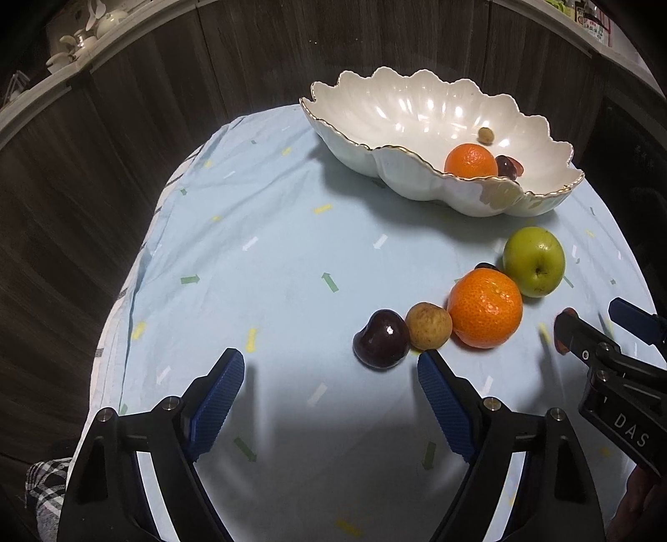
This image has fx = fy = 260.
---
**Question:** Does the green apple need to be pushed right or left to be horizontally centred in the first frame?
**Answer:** Left

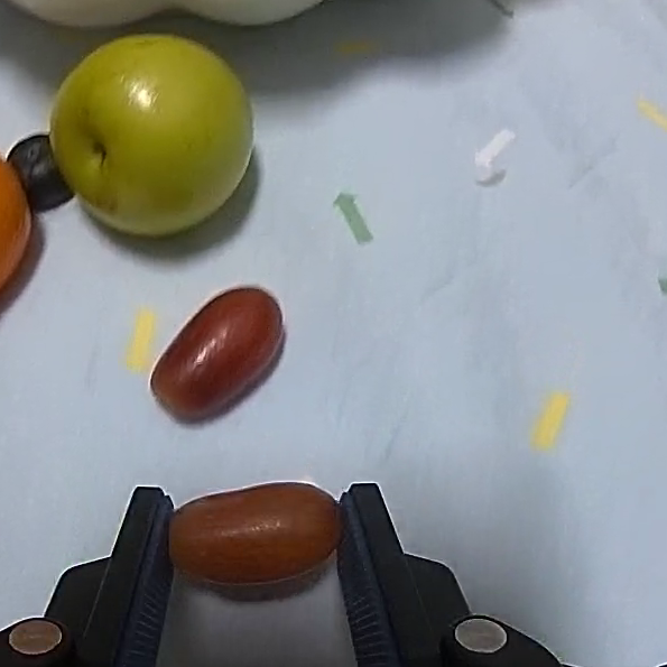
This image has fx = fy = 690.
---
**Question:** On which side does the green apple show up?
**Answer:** Left

